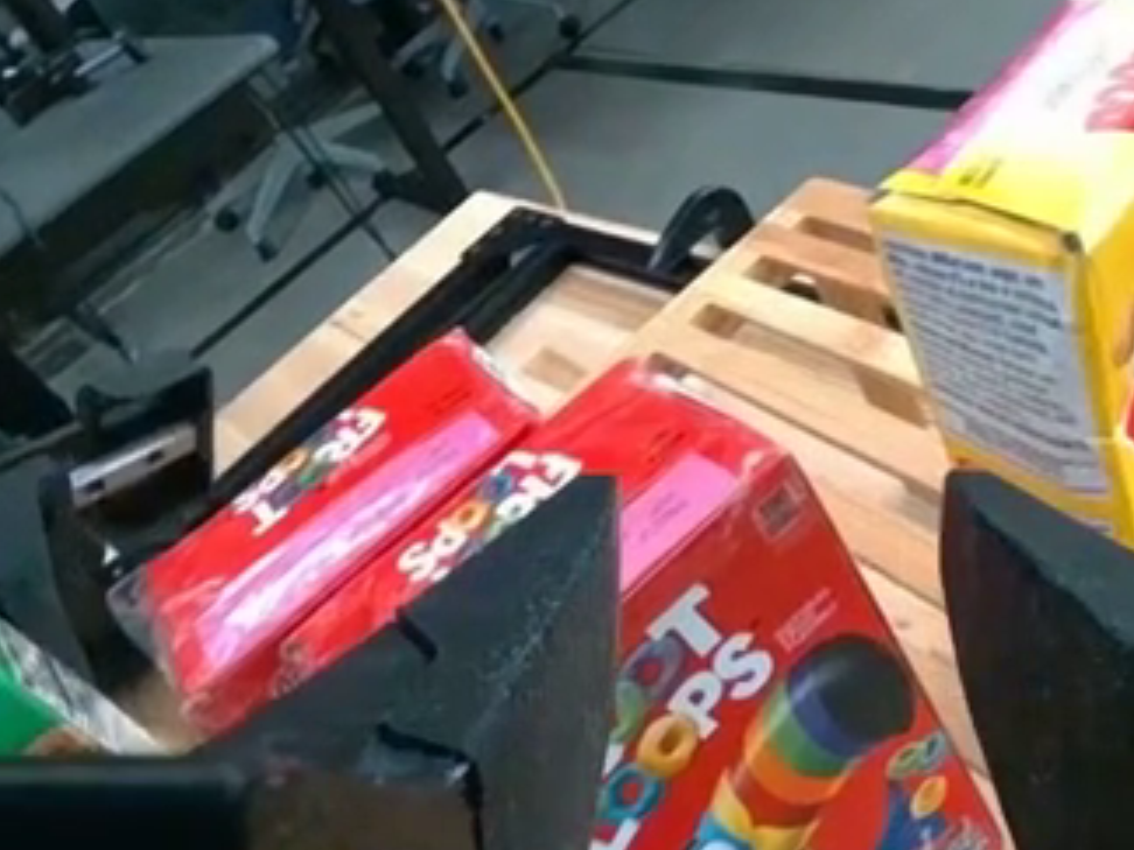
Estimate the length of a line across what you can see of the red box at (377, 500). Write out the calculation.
Real size ≈ 6.8 cm
Edges: (165, 668), (514, 393)
Apparent size = √((514 − 165)² + (668 − 393)²) = 444 px
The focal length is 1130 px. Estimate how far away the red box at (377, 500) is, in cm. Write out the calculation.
Depth = focal length × real size / apparent size = 1130 × 6.8 / 444 = 17.3 cm
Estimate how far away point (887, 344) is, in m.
0.348
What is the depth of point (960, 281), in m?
0.183
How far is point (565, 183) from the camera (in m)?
2.828
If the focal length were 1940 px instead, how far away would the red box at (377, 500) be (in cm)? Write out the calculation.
Depth = focal length × real size / apparent size = 1940 × 6.8 / 444 = 29.7 cm
